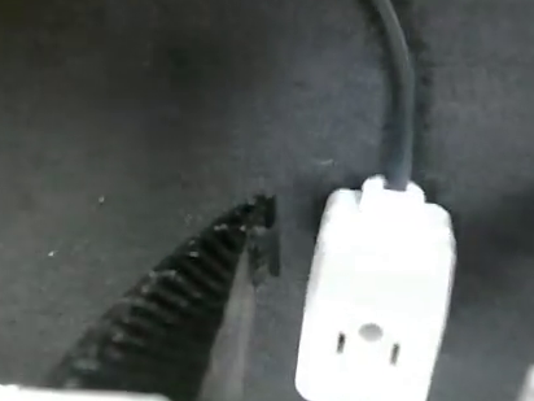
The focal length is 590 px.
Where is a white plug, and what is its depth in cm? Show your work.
Location: (384, 255)
Endpoints: (308, 282), (447, 309)
Size in the image = √((447 − 308)² + (309 − 282)²) = 142 px
Physical size ≈ 2.9 cm
Depth = focal length × physical size / size in the image = 590 × 2.9 / 142 = 12.0 cm
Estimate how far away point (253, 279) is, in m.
0.117
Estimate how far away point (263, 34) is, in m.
0.113
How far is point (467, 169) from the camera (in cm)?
12.5
